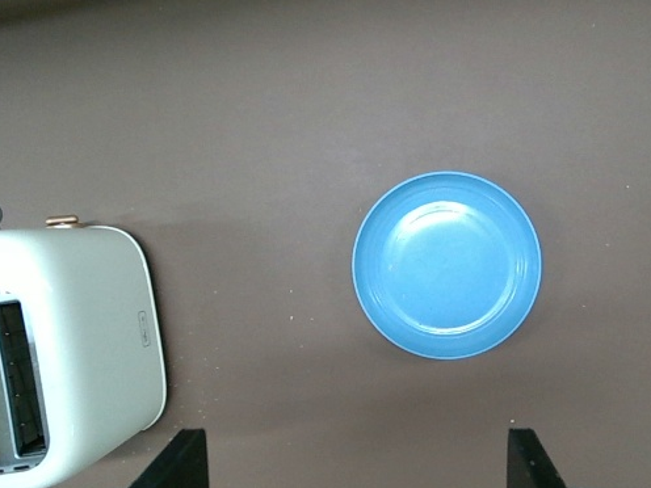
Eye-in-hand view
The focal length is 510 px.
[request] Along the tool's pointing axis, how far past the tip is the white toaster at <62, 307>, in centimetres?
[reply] 26 centimetres
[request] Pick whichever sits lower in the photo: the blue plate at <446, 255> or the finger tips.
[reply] the finger tips
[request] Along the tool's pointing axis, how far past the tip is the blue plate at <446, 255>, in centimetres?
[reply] 39 centimetres
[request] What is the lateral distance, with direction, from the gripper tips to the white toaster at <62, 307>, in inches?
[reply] 10 inches left
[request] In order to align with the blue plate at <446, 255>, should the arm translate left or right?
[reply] right
